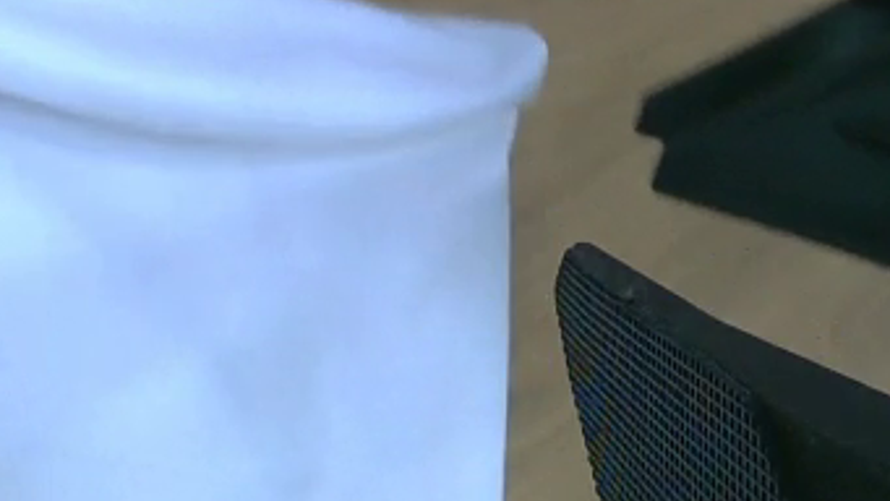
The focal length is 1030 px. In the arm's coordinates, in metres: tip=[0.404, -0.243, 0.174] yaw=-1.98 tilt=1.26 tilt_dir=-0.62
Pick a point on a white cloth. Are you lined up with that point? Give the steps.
White cloth: pixel (220, 181)
Spot straight below the gripper: (4, 356)
Offset right in the picture: about 0.059 m
Offset up in the picture: about 0.055 m
Picture right, in the arm's axes = (cos(yaw), sin(yaw)) = (cos(-1.98), sin(-1.98)) = (-0.398, -0.917)
Picture up, in the arm's axes = (-sin(yaw), cos(yaw)) = (0.917, -0.398)
Move = offset right * picture right + offset up * picture up = 0.059 * (-0.398, -0.917) + 0.055 * (0.917, -0.398) = (0.027, -0.076) m
Goal = tip + move = (0.404, -0.243) + (0.027, -0.076) = (0.431, -0.319) m
Distance to move = sqrt(0.027^2 + (-0.076)^2) = 0.081 m
Lined up (within 0.02 m)? 0.081 >= 0.02, so no
